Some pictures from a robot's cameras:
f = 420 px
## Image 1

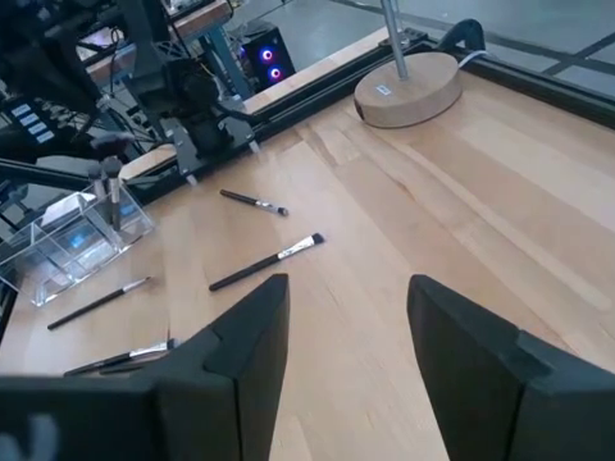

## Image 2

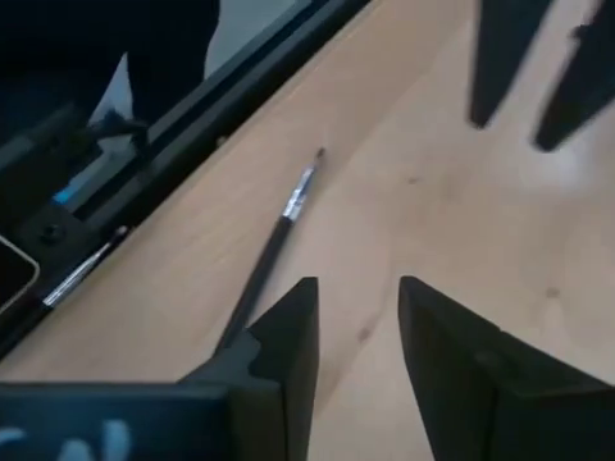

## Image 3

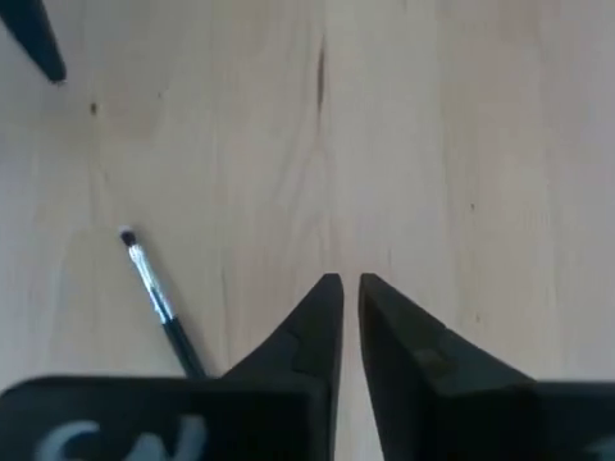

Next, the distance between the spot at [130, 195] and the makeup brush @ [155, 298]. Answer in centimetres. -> Approximately 4.2 centimetres.
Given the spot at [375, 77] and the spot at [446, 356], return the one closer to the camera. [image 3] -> The spot at [446, 356] is nearer.
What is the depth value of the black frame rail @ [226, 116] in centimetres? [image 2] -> The camera is 17.8 centimetres from the black frame rail @ [226, 116].
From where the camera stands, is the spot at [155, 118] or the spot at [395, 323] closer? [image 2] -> The nearer one is the spot at [395, 323].
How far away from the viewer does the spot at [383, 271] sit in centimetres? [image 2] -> Its depth is about 15.8 centimetres.
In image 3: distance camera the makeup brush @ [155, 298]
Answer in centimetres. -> Approximately 16.1 centimetres.
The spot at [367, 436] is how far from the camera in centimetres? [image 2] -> The depth is 13.3 centimetres.
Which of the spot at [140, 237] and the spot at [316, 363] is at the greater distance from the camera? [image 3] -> The more distant is the spot at [140, 237].
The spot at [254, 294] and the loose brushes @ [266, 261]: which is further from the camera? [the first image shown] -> The loose brushes @ [266, 261] is further.
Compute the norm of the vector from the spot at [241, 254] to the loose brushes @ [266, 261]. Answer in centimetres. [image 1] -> Just about 4.5 centimetres.
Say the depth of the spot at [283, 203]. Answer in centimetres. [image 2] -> Maybe 16.6 centimetres.
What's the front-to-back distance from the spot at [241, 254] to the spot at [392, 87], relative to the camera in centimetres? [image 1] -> Close to 7.8 centimetres.
